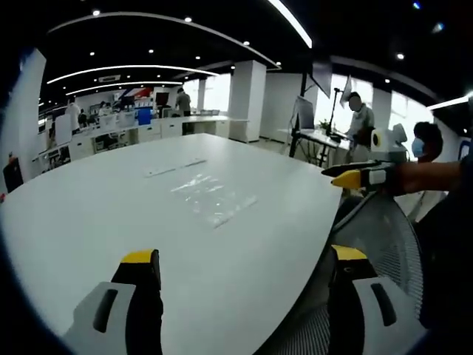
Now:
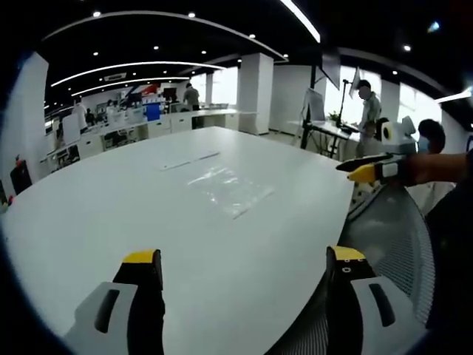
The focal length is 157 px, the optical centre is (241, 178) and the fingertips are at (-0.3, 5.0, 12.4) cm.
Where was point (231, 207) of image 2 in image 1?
[213, 216]
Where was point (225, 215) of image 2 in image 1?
[208, 223]
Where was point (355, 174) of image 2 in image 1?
[340, 179]
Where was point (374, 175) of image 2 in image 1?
[360, 182]
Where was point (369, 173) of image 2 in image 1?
[354, 179]
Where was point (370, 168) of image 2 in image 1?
[356, 174]
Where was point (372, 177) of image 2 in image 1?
[357, 183]
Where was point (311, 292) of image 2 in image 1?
[297, 297]
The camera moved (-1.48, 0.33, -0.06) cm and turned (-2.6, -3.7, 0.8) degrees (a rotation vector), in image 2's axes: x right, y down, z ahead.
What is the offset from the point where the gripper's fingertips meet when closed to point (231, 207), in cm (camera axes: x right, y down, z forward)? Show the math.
In image 1: (213, 216)
Lens distortion: small
With the camera's turn undone = (213, 216) rotated by (2.6, 3.7, -0.8) degrees = (224, 209)
Parallax in x = 224 - 231 = -7 px, too small to triangulate
Estimated depth ≈ 37.3 cm
Right of the camera = (x - centre x) * depth / focal length = (231 - 241) * 37.3 / 157 = -2.4 cm
Down from the camera = (y - centre y) * depth / focal length = (207 - 178) * 37.3 / 157 = 6.9 cm
Offset = (right, down, depth) - fingertips = (-2.4, 6.9, 37.3) - (-0.3, 5.0, 12.4) = (-2.1, 1.9, 24.9) cm
Between the fingers? no
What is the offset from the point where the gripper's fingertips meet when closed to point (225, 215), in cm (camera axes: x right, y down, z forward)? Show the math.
In image 1: (208, 223)
Lens distortion: small
With the camera's turn undone = (208, 223) rotated by (2.6, 3.7, -0.8) degrees = (219, 215)
Parallax in x = 219 - 225 = -6 px, too small to triangulate
Estimated depth ≈ 34.6 cm
Right of the camera ≈ -3.5 cm
Down from the camera ≈ 8.4 cm
Offset = (right, down, depth) - fingertips = (-3.5, 8.4, 34.6) - (-0.3, 5.0, 12.4) = (-3.2, 3.4, 22.2) cm
Between the fingers? no
